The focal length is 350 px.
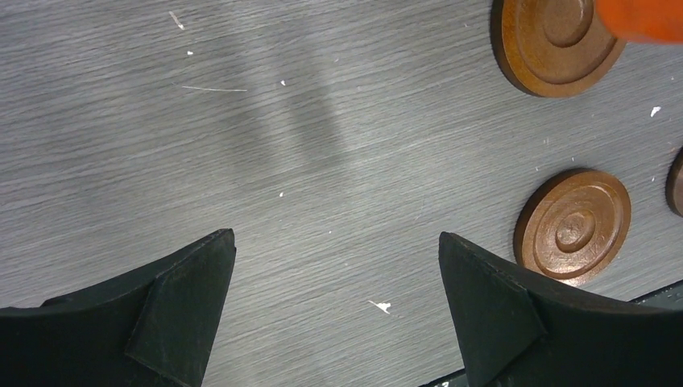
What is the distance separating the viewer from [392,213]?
0.262 metres

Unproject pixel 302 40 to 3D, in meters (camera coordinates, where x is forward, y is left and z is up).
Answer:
(0.213, 0.024, 0.095)

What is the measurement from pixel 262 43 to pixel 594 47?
234 millimetres

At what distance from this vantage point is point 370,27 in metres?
0.220

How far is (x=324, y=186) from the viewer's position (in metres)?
0.244

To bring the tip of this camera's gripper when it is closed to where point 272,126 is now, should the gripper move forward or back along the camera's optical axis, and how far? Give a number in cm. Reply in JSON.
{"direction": "forward", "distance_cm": 7.5}

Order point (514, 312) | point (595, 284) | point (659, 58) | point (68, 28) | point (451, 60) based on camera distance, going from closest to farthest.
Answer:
point (514, 312), point (68, 28), point (451, 60), point (659, 58), point (595, 284)

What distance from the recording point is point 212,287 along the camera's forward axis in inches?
4.86

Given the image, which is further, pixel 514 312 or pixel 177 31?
pixel 177 31

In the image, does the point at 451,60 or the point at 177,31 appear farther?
the point at 451,60

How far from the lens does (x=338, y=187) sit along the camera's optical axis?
246mm

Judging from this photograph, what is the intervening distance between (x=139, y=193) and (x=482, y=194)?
0.806ft

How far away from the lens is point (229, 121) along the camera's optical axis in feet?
0.712

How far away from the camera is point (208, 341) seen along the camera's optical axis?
0.397 ft

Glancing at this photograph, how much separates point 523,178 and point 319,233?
17.0cm

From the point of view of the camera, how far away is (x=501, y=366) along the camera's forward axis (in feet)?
0.300

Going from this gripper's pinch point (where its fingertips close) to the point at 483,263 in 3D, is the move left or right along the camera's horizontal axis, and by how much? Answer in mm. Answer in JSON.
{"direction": "right", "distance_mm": 45}

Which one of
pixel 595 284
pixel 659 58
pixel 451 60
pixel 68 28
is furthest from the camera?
pixel 595 284

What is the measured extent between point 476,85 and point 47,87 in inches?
10.47

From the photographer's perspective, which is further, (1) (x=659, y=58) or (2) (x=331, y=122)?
(1) (x=659, y=58)

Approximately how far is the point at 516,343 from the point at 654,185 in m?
0.337

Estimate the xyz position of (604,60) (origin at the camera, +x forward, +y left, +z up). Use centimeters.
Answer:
(25.1, -19.2, 9.8)

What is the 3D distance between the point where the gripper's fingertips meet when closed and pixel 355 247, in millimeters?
116

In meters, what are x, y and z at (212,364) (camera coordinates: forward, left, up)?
(0.265, 0.099, -0.130)

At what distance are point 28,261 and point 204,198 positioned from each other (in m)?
0.113

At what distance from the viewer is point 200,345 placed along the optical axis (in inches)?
4.51

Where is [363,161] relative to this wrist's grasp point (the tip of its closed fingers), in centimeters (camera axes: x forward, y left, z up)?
(9.5, -1.8, 4.2)
